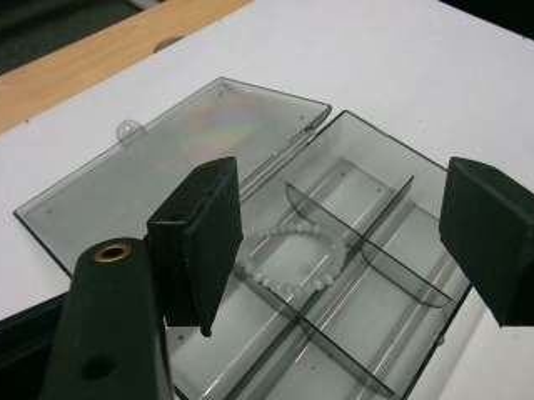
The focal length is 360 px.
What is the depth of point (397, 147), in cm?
23.4
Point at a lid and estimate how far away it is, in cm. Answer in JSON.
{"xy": [246, 120], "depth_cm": 29.7}
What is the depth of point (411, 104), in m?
0.321
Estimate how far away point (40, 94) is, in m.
0.323
